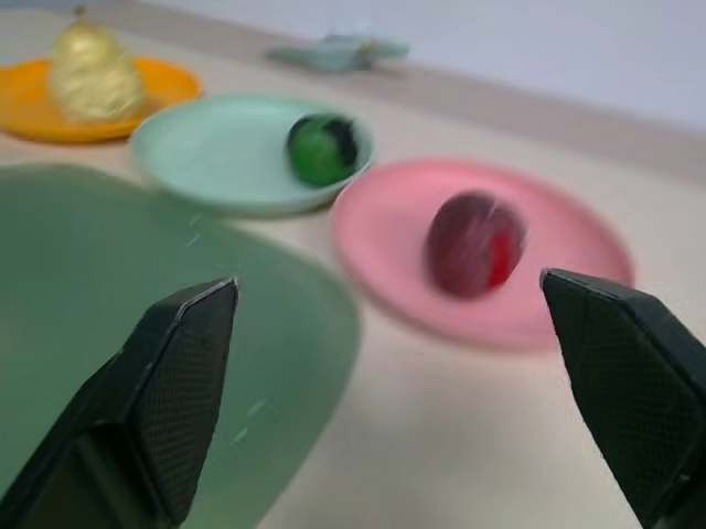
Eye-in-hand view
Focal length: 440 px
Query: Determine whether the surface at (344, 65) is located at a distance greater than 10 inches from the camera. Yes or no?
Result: Yes
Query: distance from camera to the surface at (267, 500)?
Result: 6.6 inches
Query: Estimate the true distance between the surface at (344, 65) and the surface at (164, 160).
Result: 13.5 inches
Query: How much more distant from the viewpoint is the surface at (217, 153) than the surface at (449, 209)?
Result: 4.5 inches
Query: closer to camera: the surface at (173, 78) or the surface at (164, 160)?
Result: The surface at (164, 160)
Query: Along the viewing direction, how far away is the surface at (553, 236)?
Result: 12.0 inches
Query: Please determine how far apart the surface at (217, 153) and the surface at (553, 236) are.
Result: 10.9 inches
